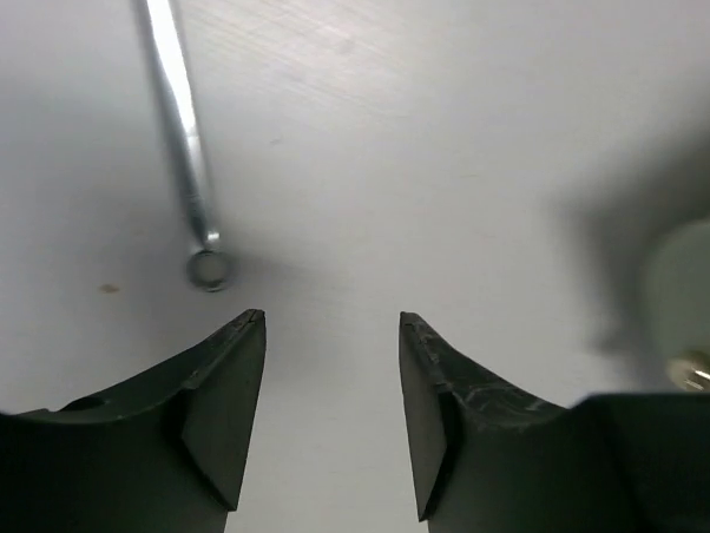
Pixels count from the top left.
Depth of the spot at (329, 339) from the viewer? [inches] 10 inches
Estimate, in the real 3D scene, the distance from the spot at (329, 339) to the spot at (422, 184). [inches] 4 inches
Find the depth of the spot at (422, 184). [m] 0.23 meters
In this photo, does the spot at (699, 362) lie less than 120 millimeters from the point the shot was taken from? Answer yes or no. no
